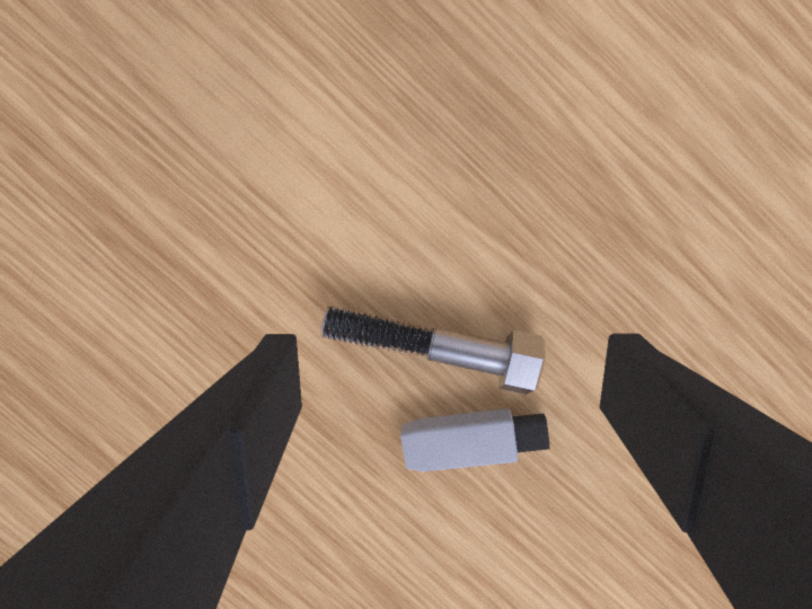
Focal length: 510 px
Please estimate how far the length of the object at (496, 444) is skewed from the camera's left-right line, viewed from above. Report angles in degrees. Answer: 9°
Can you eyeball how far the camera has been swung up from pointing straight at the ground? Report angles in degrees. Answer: 13°
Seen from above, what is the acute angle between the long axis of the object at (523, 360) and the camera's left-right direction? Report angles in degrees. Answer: 11°
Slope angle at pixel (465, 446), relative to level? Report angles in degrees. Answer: 0°
